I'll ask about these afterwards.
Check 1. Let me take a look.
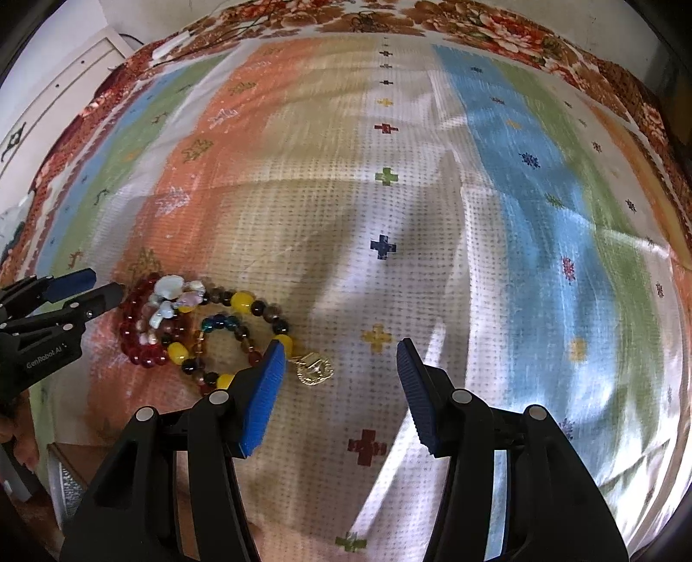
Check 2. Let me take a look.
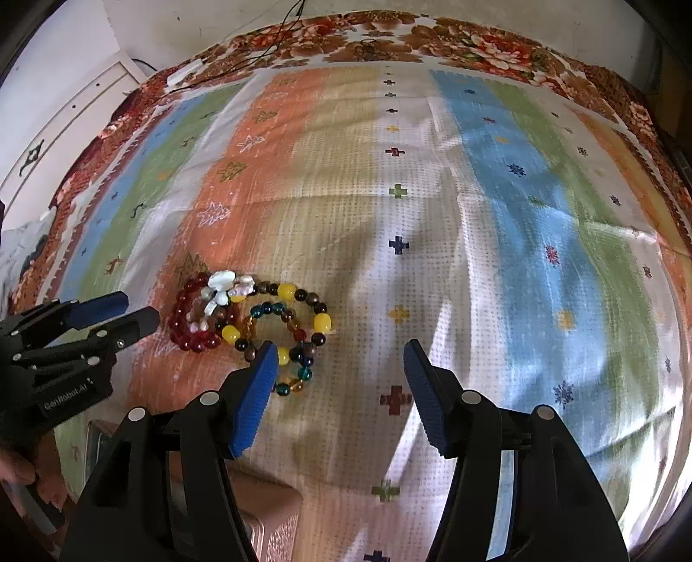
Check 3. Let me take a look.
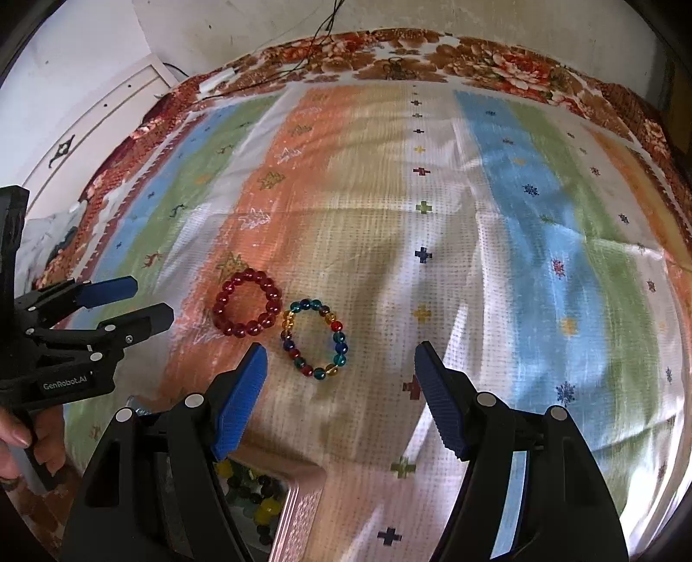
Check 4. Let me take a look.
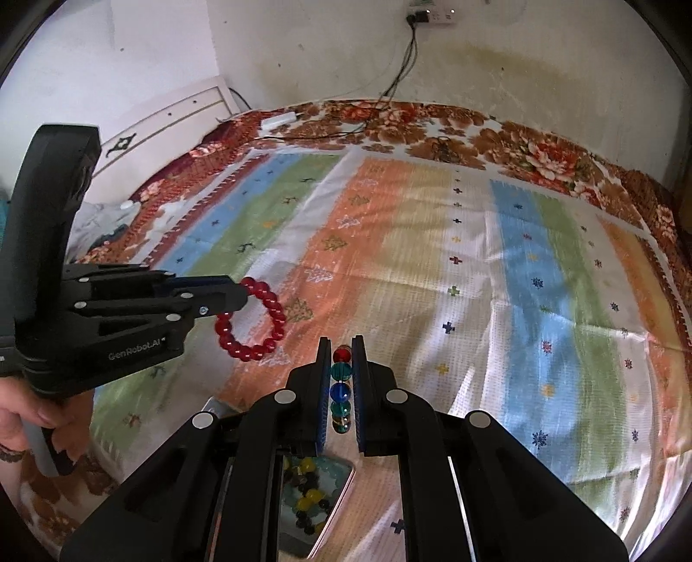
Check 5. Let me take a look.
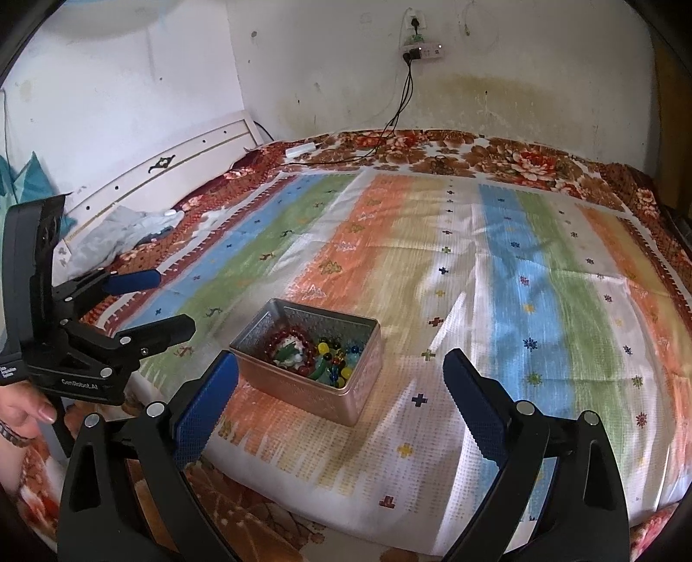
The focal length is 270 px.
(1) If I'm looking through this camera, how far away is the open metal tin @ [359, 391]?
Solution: About 23.0 cm
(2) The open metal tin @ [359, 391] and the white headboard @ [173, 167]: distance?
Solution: About 115.6 cm
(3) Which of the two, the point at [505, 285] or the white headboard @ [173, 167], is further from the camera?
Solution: The white headboard @ [173, 167]
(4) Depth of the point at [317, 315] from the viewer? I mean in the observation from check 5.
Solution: About 29.4 cm
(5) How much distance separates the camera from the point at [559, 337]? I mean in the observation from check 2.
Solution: About 15.1 cm
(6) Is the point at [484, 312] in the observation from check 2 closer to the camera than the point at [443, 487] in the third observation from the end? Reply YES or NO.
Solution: NO
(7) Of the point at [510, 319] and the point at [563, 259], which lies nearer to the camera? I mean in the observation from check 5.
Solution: The point at [510, 319]
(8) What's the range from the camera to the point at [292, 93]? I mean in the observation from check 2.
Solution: About 35.9 cm
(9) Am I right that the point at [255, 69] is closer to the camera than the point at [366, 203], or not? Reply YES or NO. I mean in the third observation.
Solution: NO
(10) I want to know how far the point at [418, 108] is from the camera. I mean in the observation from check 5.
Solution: About 90.3 cm
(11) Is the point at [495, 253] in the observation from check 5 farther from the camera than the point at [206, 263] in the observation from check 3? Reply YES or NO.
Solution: YES
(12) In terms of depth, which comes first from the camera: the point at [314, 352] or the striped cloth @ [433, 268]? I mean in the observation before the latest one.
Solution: The point at [314, 352]
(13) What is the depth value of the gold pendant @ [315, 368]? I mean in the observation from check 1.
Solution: About 13.5 cm
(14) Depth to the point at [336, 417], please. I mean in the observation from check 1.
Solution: About 12.4 cm
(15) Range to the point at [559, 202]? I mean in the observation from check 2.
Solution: About 20.3 cm
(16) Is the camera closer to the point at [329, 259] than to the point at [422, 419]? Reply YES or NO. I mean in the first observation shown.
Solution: NO
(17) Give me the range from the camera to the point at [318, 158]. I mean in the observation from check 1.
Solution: About 19.0 cm
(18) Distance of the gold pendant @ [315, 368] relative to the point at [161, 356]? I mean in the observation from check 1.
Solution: About 10.5 cm
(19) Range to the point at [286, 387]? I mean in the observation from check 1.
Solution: About 13.3 cm
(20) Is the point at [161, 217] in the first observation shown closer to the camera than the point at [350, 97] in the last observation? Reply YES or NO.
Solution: YES
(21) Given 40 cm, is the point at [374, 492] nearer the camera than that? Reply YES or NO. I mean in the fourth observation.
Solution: YES
